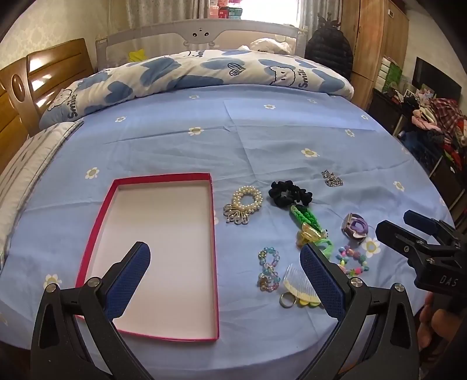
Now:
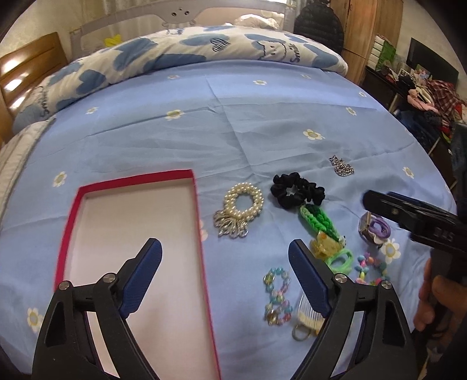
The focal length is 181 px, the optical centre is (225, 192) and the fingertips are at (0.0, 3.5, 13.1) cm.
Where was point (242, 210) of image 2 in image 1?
[245, 204]
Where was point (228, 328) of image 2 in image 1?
[228, 290]
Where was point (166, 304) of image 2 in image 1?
[181, 268]
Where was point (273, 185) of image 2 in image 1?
[270, 189]
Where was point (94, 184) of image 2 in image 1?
[127, 178]
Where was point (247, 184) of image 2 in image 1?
[251, 187]
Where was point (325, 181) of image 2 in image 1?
[315, 190]
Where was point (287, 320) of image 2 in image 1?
[275, 288]
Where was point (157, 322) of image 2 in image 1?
[172, 282]
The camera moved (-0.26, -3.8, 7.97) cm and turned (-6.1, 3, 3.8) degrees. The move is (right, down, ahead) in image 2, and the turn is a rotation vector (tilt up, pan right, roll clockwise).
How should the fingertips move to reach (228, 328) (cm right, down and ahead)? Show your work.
Same point in image 1: (228, 290)
Lens distortion: too large to triangulate
Depth by eye ≈ 15.6 cm
Right of the camera ≈ 0.4 cm
Down from the camera ≈ 14.8 cm
Offset = (right, down, depth) - fingertips = (0.4, 14.8, 15.6) - (0.0, 3.5, 13.1) = (0.4, 11.3, 2.5) cm
If I closed now, would that point be between the fingertips? no
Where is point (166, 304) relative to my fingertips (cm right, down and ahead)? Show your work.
Same point in image 1: (181, 268)
Lens distortion: too large to triangulate
Depth by eye ≈ 17.0 cm
Right of the camera ≈ -6.7 cm
Down from the camera ≈ 12.8 cm
Offset = (right, down, depth) - fingertips = (-6.7, 12.8, 17.0) - (0.0, 3.5, 13.1) = (-6.7, 9.3, 3.9) cm
If I closed now, would that point be between the fingertips? no
